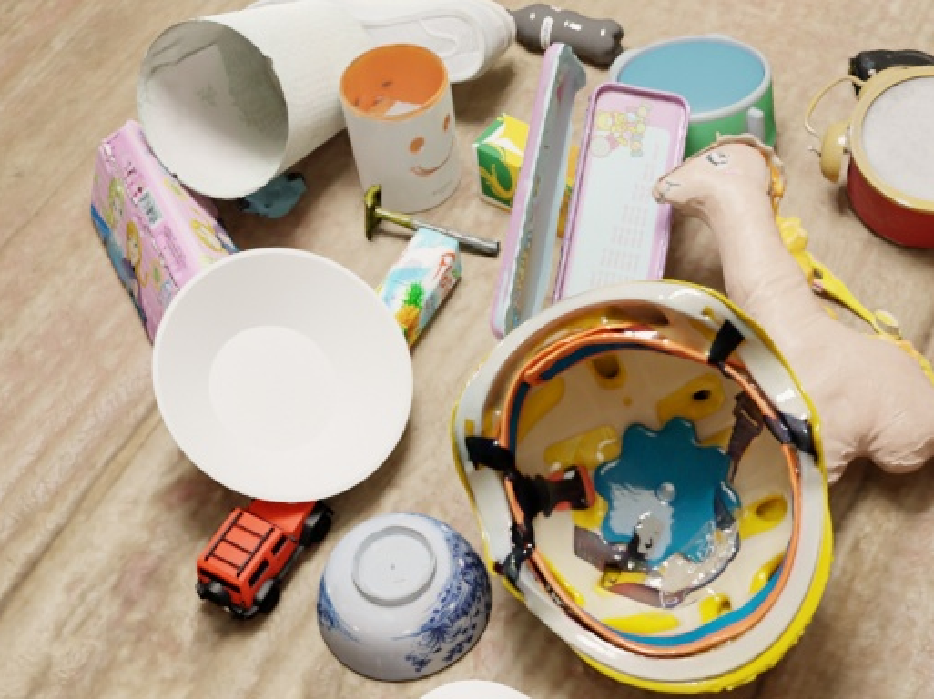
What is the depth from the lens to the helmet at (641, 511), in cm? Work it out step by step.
Edges: (646, 280), (646, 691)
Actual size across the line of sight ≈ 24.8 cm
Apparent size = 691 − 280 = 411 px
Focal length ≈ 1670 px
Distance from the camera = focal length × actual size / apparent size = 1670 × 24.8 / 411 = 100.8 cm
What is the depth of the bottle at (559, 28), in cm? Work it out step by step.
Edges: (509, 11), (625, 36)
Actual size across the line of sight ≈ 9.8 cm
Apparent size = √((625 − 509)² + (36 − 11)²) = 119 px
Distance from the camera = focal length × actual size / apparent size = 1670 × 9.8 / 119 = 137.5 cm
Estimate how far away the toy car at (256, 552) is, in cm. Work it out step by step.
Edges: (320, 502), (236, 617)
Actual size across the line of sight ≈ 9.2 cm
Apparent size = √((320 − 236)² + (617 − 502)²) = 142 px
Distance from the camera = focal length × actual size / apparent size = 1670 × 9.2 / 142 = 108.2 cm
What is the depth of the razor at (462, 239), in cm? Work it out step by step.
Edges: (363, 194), (497, 256)
Actual size across the line of sight ≈ 11.0 cm
Apparent size = √((497 − 363)² + (256 − 194)²) = 148 px
Distance from the camera = focal length × actual size / apparent size = 1670 × 11.0 / 148 = 124.1 cm
